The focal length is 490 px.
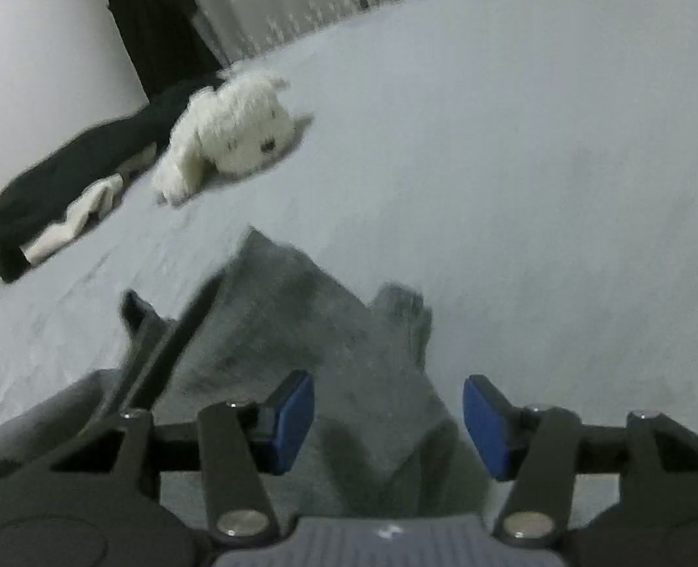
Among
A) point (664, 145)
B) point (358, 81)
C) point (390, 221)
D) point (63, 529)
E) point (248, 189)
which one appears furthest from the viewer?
point (358, 81)

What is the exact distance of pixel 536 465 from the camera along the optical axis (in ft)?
0.235

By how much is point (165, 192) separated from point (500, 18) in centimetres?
57.9

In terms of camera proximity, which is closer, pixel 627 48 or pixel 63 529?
pixel 63 529

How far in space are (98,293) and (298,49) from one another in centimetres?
96.9

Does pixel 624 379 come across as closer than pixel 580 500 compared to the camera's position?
No

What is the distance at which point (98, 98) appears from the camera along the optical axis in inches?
77.22

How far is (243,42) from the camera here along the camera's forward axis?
2.258 metres

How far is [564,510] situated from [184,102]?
3.762 ft

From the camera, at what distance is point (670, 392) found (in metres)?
0.167

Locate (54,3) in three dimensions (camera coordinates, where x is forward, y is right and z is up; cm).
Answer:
(170.7, -142.9, 128.9)

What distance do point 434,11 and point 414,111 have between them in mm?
565

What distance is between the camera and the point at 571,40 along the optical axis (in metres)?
0.485

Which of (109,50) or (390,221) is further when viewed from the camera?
(109,50)

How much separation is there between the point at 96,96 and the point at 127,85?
0.215 m

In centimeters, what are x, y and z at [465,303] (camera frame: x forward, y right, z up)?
(26.4, 6.4, -1.1)

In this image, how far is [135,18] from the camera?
78.03 inches

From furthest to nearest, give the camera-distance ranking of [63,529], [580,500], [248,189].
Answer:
[248,189]
[580,500]
[63,529]

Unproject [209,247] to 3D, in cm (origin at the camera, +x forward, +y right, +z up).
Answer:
(47.9, -14.1, 3.6)

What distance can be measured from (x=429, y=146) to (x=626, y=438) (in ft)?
1.261

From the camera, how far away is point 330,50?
3.345 ft

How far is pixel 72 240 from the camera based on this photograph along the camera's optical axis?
81.6 cm

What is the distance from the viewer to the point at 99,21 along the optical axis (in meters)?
1.948
